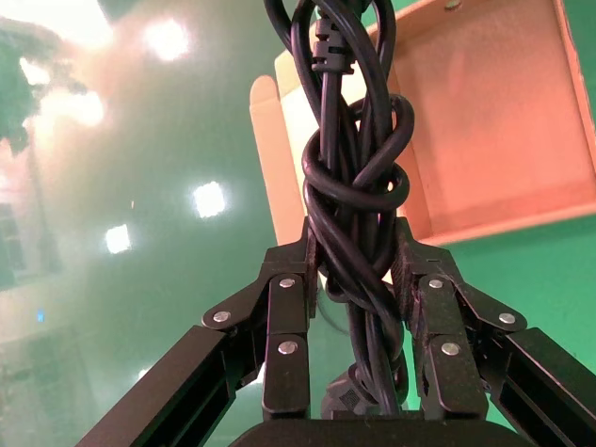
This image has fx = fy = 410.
Looking through the camera, pixel <586, 34> is about 35.7 cm away.
The z-distance from the camera to pixel <231, 207> is 62.8 cm.
The depth of pixel <370, 248> is 14.7 cm.
In this image, the depth of pixel <515, 248> is roughly 40.9 cm.
